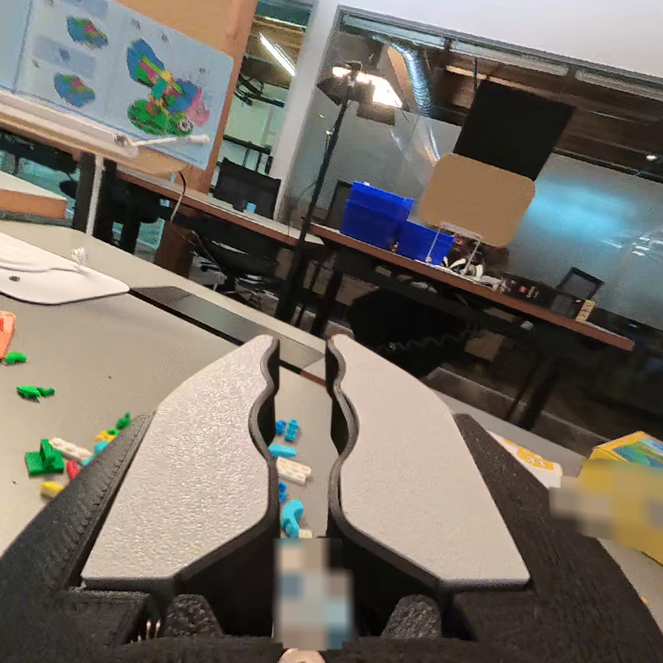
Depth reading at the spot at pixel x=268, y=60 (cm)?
425.6
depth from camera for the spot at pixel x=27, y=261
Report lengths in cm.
48.6
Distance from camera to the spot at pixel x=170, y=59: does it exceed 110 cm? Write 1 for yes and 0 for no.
0
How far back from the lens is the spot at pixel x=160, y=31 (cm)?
48.5
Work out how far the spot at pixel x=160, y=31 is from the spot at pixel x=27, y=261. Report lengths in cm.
28.6
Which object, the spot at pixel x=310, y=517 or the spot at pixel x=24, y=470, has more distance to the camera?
spot at pixel x=310, y=517
